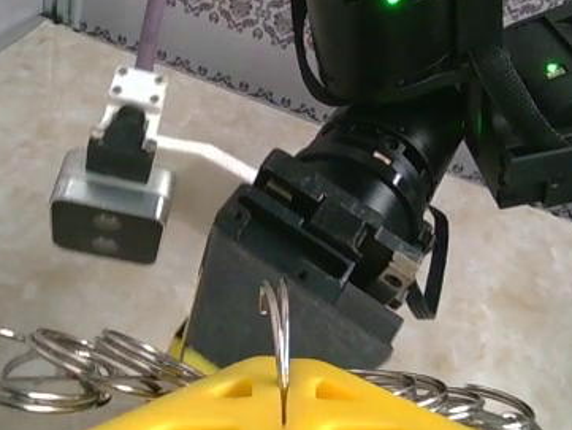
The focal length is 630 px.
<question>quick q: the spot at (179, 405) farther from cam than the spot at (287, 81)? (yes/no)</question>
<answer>no</answer>
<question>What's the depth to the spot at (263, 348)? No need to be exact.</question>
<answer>roughly 17 centimeters</answer>
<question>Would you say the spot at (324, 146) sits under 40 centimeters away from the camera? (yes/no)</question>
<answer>yes</answer>
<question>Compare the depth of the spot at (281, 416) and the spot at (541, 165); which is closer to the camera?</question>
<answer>the spot at (281, 416)</answer>
